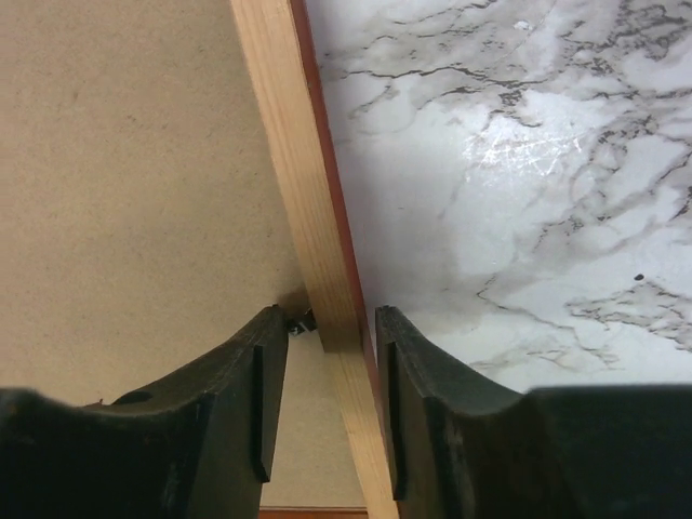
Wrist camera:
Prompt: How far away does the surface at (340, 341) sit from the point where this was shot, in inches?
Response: roughly 5.7 inches

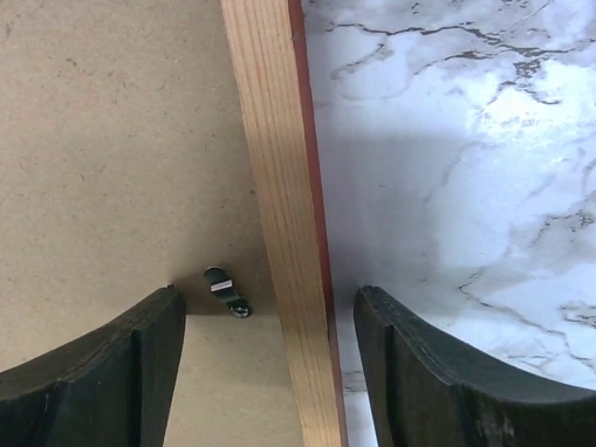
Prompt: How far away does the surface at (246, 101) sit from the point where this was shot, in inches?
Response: roughly 4.2 inches

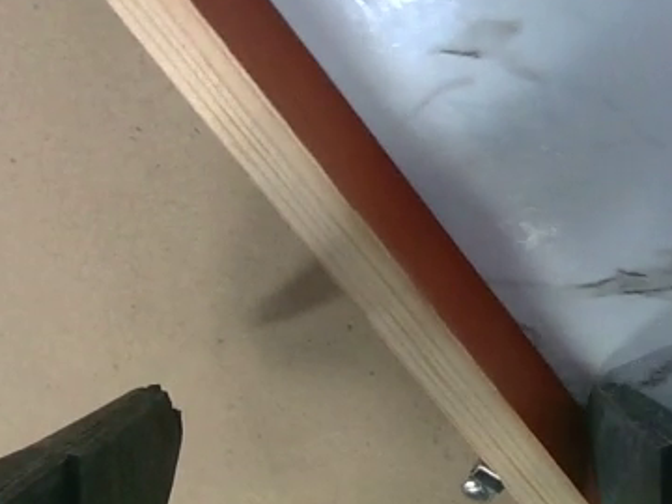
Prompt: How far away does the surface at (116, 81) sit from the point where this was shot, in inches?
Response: roughly 6.4 inches

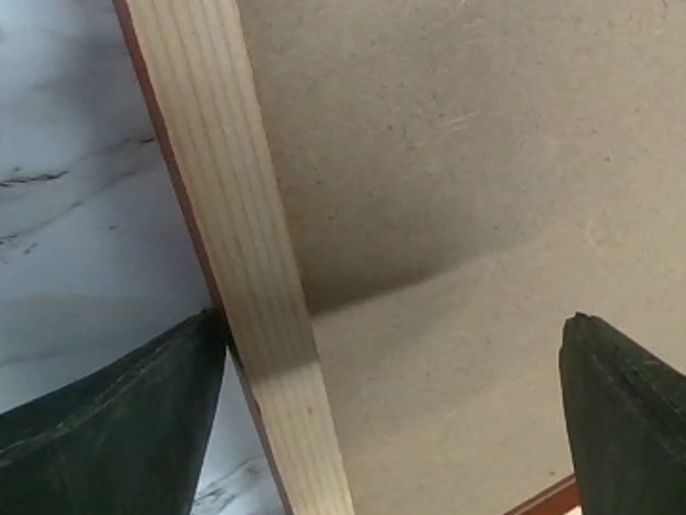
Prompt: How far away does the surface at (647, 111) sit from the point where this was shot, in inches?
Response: roughly 6.7 inches

